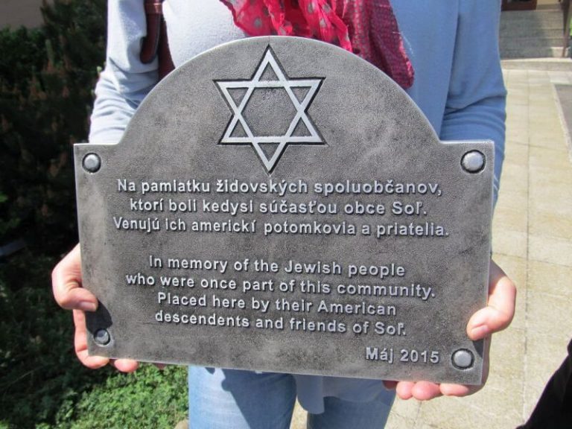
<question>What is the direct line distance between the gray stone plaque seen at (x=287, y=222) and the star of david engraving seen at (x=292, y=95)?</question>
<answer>12.3cm</answer>
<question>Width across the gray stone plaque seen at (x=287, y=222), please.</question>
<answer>40.6cm</answer>
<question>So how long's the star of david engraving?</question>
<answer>11.7cm</answer>
